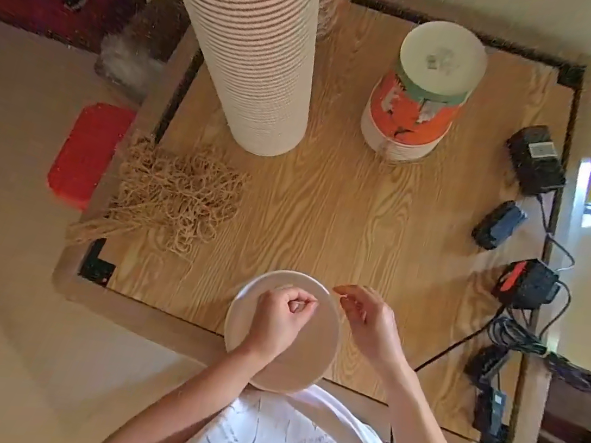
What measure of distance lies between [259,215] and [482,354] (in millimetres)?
478

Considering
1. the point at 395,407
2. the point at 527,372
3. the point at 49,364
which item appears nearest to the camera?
the point at 395,407

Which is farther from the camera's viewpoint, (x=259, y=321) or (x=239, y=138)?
(x=239, y=138)

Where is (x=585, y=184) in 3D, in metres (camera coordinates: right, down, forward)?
(0.616, -0.079, 0.650)

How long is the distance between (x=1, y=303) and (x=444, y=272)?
2.702 ft

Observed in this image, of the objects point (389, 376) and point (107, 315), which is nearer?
point (389, 376)

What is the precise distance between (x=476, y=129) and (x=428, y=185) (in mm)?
184

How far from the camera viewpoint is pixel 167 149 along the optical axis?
613 millimetres

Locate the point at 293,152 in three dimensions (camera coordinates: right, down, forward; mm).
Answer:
(-4, -146, 644)

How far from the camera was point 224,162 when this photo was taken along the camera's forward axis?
0.61 m

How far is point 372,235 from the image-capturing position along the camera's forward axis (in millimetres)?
604

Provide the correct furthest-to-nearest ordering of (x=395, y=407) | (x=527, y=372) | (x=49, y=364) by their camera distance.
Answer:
(x=49, y=364) → (x=527, y=372) → (x=395, y=407)

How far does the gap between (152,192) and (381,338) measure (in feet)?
1.54

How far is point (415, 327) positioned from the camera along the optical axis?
56.2 centimetres

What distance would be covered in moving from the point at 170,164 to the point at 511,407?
0.76 meters

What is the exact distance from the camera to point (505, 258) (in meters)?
0.59

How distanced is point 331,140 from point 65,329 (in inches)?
26.52

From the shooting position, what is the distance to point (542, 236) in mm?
602

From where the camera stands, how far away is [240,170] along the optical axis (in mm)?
610

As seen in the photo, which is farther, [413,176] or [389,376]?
[413,176]

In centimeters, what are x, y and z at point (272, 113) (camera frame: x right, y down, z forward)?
(-4.3, -20.0, 56.7)

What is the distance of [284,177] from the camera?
2.062ft

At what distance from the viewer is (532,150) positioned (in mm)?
609
